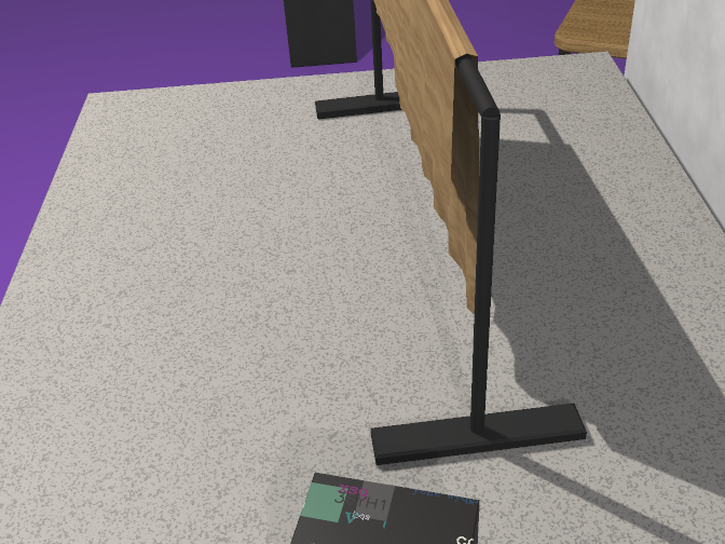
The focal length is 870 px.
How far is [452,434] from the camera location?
2.162ft

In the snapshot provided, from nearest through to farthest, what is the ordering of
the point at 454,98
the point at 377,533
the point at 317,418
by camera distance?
1. the point at 377,533
2. the point at 454,98
3. the point at 317,418

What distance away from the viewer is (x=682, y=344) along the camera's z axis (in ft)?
2.419

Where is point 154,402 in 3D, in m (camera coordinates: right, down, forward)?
(-0.173, 0.108, 0.717)

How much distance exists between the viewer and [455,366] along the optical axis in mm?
731

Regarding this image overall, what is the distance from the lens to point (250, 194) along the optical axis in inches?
37.46

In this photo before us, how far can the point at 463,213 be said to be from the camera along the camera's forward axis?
68.3 cm

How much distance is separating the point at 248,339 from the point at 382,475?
0.192m

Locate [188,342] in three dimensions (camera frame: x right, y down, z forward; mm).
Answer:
(-156, 63, 771)

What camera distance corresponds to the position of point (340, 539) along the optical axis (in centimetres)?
49.3

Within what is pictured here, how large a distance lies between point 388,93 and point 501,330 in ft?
1.440

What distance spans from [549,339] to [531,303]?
0.157 feet

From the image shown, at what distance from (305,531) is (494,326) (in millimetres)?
323

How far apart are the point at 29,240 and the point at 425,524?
592mm

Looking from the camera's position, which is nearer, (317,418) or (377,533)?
(377,533)

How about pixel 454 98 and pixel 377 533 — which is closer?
pixel 377 533

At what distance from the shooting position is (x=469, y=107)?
58.6 cm

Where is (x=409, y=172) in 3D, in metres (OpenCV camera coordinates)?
(0.052, -0.111, 0.969)

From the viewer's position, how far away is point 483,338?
23.47 inches

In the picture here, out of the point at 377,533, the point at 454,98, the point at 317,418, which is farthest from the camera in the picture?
the point at 317,418

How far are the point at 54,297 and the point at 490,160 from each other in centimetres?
50.2

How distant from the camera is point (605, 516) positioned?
61.1 cm
